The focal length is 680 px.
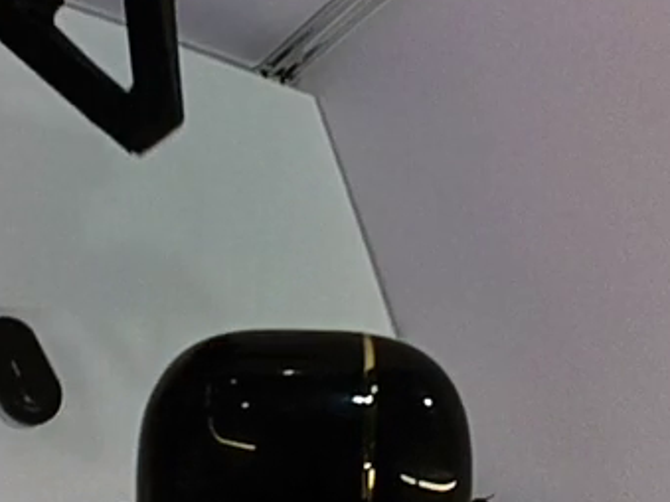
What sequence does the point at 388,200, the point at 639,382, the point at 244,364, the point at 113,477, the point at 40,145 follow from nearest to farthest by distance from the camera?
the point at 244,364 < the point at 113,477 < the point at 40,145 < the point at 639,382 < the point at 388,200

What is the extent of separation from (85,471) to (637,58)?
0.54 metres

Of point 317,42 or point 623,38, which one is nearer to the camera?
point 623,38

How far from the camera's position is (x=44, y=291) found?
41.0 cm

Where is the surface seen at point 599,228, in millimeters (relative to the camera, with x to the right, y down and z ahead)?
(229, -17, 554)

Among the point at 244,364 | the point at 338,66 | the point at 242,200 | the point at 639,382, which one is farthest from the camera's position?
the point at 338,66

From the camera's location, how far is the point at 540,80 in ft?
1.98

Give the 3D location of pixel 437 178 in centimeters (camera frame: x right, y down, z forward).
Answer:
(10.3, -7.2, 67.0)

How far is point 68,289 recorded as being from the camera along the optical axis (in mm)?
424

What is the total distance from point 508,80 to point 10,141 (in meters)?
0.45

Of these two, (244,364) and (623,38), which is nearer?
(244,364)

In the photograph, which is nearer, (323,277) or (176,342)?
(176,342)

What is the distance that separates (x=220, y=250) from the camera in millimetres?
553

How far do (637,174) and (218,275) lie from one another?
0.36 m

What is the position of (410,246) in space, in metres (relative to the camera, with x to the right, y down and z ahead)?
(0.076, -0.005, 0.685)

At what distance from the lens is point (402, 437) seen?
3.03 inches

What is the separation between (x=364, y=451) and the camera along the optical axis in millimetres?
76

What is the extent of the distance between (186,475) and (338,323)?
54.7cm

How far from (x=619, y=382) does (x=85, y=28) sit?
557 mm

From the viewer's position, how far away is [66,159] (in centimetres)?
47.4

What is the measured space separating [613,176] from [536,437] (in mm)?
238

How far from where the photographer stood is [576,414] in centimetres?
55.2

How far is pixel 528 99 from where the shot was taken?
60.9 centimetres
